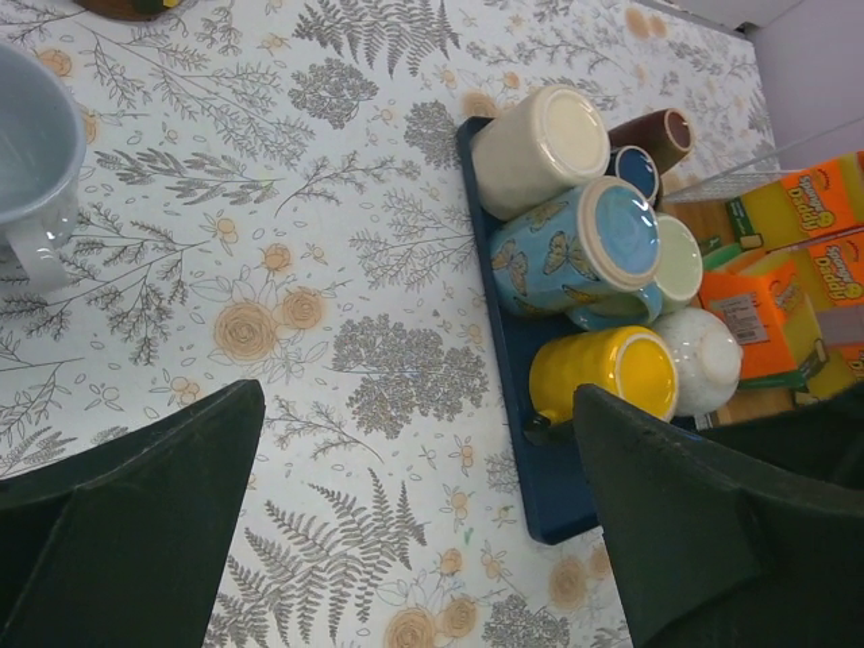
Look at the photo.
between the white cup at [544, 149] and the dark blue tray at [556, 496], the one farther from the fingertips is the dark blue tray.
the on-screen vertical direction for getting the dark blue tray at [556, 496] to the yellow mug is up
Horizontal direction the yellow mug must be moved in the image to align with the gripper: left.
